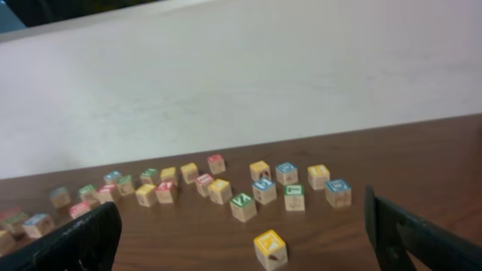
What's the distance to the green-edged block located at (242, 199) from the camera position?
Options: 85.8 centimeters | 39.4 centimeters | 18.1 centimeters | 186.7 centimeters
39.4 centimeters
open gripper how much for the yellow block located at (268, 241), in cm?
2.9 centimeters
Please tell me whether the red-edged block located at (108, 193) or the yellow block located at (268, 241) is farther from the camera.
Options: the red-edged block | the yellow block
the red-edged block
